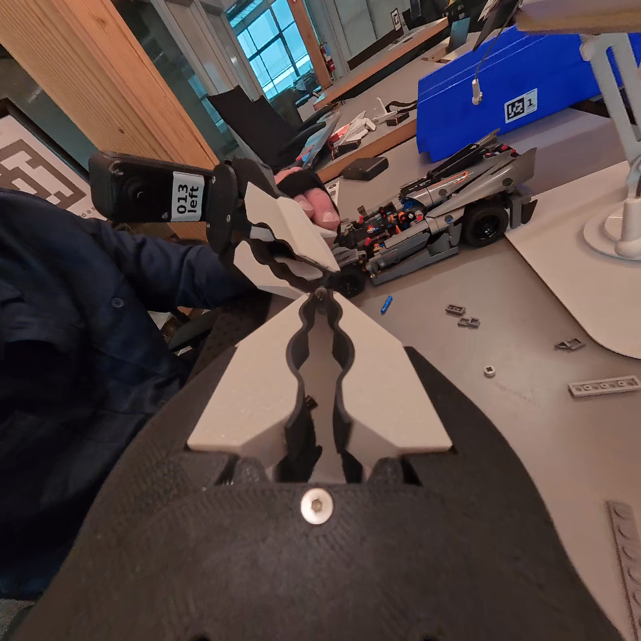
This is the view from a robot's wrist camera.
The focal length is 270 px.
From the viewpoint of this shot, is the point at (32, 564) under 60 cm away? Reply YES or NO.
YES
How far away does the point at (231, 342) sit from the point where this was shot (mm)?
380 mm
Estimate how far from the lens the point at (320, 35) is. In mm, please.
4935 mm
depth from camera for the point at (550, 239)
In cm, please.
25.8 cm
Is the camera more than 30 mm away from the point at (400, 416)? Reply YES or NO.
YES
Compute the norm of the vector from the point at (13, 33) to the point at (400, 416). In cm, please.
95.1 cm
